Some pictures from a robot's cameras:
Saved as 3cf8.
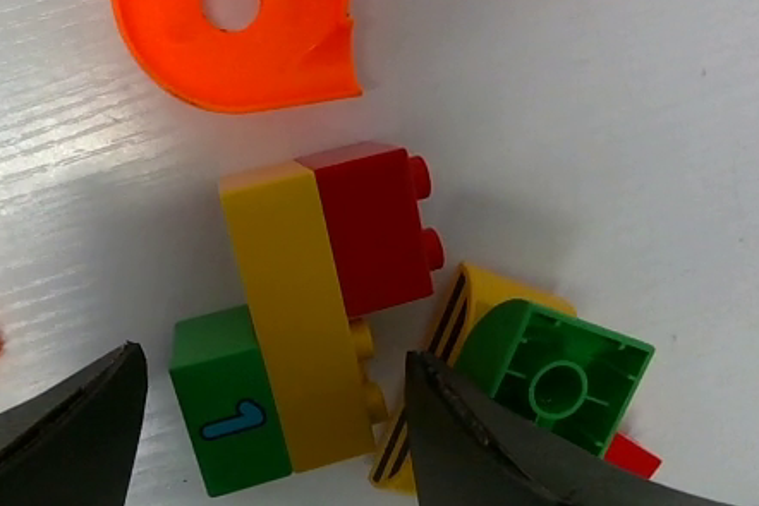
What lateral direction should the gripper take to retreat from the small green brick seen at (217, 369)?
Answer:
right
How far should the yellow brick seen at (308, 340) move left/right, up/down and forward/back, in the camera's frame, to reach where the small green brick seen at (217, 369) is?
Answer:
19 millimetres to the left; 6 millimetres down; 1 millimetre back
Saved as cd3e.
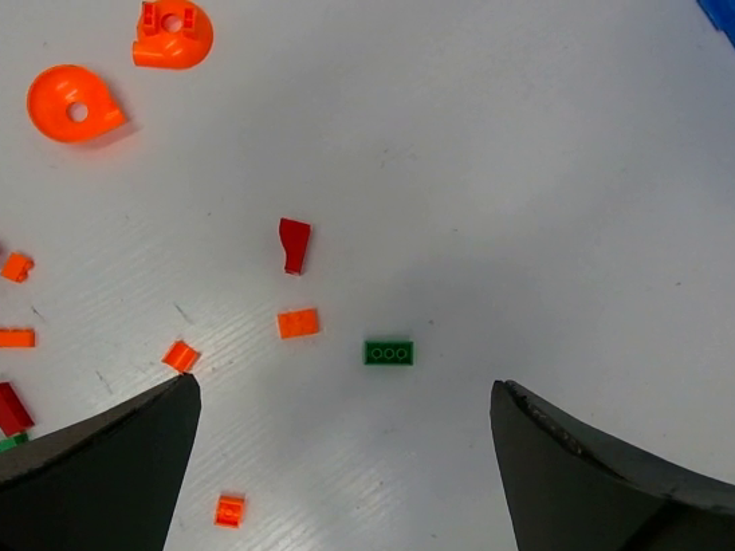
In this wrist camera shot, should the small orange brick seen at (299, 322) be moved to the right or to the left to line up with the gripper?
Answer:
right
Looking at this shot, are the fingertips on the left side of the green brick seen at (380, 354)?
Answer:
yes
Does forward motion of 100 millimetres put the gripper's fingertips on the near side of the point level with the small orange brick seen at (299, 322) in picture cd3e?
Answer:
yes
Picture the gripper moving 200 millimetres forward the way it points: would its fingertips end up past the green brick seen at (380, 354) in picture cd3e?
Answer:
yes
